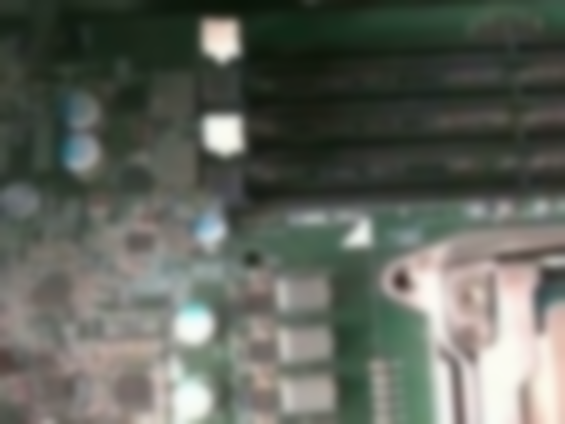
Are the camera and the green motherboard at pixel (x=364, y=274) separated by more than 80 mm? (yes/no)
Yes
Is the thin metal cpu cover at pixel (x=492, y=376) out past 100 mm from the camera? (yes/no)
Yes
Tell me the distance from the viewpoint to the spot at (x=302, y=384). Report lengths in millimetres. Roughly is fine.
I'd estimate 163 mm.
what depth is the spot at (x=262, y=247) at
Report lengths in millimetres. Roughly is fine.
I'd say 176 mm.
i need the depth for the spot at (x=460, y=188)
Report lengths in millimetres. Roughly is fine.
175 mm, roughly.
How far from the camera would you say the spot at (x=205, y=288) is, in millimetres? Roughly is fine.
It's 175 mm away.
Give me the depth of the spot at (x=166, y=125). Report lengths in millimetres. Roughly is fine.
Roughly 181 mm from the viewpoint.
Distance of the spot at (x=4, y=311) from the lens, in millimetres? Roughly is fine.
Depth: 176 mm.
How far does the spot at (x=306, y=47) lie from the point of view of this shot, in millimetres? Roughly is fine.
181 mm or so.
